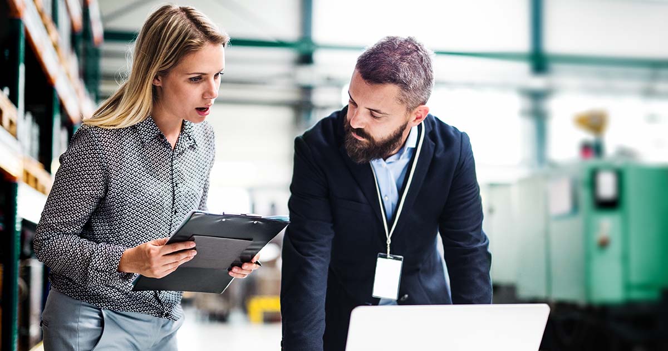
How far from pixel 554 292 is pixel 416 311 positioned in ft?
18.8

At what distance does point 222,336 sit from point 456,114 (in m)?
4.33

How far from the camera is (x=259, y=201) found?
960 cm

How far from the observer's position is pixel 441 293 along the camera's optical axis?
170 cm

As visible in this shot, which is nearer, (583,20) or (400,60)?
(400,60)

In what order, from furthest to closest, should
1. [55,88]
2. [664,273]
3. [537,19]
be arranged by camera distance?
[537,19], [664,273], [55,88]

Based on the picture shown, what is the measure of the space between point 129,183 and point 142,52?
0.29m

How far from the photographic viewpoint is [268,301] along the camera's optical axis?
862 cm

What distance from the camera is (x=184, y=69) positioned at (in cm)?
134

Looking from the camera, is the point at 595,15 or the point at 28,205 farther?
the point at 595,15

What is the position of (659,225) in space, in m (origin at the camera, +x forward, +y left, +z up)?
(5.74, -3.03, -0.46)

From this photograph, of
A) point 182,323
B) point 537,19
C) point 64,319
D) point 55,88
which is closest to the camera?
point 64,319

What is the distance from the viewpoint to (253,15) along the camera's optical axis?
8375 mm

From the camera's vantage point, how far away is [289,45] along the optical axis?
845 cm

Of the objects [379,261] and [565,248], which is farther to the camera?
[565,248]

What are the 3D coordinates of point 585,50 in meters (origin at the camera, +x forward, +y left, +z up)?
(8.94, -3.64, 1.80)

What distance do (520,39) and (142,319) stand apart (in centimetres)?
846

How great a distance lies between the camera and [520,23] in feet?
29.0

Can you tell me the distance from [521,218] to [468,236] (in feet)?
16.8

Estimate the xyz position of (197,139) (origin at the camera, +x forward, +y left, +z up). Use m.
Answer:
(1.49, 0.33, 0.09)

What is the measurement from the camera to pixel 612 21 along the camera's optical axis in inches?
350

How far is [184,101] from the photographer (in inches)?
53.3

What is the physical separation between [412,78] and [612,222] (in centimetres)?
480
